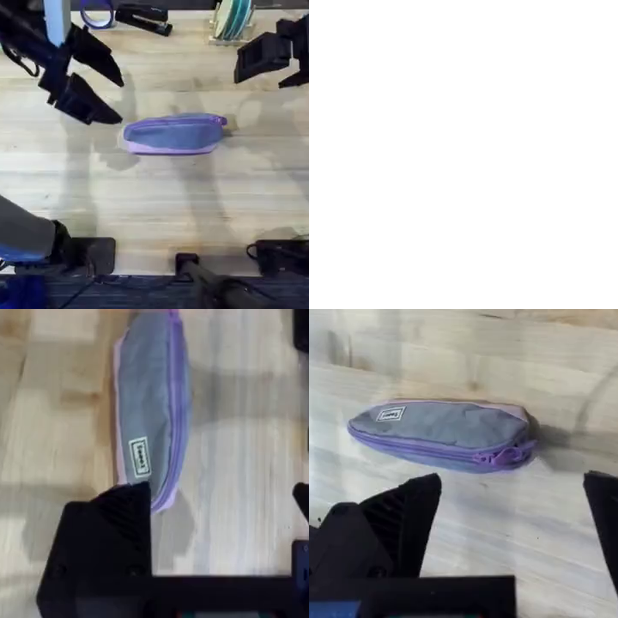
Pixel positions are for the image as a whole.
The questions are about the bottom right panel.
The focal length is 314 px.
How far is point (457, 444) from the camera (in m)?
0.319
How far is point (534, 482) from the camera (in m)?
0.399
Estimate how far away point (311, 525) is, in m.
0.561
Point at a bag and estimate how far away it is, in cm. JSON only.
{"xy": [442, 433], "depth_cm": 32.6}
